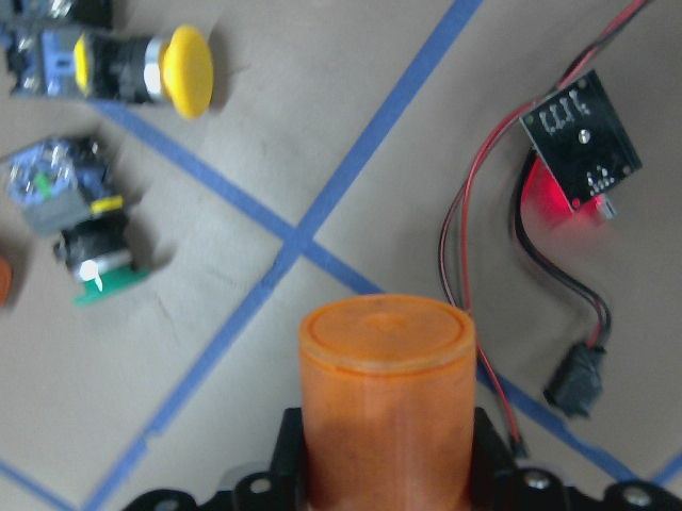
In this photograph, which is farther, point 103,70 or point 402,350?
point 103,70

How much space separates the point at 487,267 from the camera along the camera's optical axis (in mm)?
245

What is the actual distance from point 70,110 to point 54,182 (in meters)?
0.042

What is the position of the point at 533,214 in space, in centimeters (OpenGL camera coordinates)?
(9.0, 2.0, -23.5)

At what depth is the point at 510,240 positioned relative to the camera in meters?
0.240

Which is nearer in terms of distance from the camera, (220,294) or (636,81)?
(636,81)

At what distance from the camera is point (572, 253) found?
0.240 meters

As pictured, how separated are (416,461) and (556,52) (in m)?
0.185

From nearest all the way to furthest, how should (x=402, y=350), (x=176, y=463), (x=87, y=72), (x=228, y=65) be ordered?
1. (x=402, y=350)
2. (x=87, y=72)
3. (x=228, y=65)
4. (x=176, y=463)

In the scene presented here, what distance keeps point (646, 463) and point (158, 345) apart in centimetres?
27.5

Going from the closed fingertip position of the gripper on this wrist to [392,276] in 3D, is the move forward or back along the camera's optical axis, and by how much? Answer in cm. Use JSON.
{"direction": "forward", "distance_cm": 9.0}

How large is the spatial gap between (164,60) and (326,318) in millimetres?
133

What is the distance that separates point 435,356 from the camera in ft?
0.382

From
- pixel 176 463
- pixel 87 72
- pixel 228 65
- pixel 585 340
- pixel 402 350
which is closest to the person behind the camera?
pixel 402 350

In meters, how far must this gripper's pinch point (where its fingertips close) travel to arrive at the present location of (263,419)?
0.139

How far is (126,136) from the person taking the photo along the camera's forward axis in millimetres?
243

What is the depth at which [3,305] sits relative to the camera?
0.276 metres

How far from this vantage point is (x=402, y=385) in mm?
114

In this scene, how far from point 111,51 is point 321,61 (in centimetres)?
8.8

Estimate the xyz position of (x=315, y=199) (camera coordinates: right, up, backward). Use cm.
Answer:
(-1.4, 2.8, -24.3)

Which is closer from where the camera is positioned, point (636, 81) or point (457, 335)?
point (457, 335)

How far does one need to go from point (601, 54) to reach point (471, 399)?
0.561ft

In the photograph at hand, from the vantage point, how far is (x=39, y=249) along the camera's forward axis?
0.869 feet

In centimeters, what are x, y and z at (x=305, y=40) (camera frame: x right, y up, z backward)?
(-1.7, 9.8, -22.3)

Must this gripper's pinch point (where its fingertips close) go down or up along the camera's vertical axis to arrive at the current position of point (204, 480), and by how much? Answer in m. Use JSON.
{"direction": "down", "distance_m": 0.077}

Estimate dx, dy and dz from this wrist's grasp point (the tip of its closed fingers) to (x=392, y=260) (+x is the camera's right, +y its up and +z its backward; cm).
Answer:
(1.2, 5.6, -8.8)

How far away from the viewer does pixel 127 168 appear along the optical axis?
0.813 feet
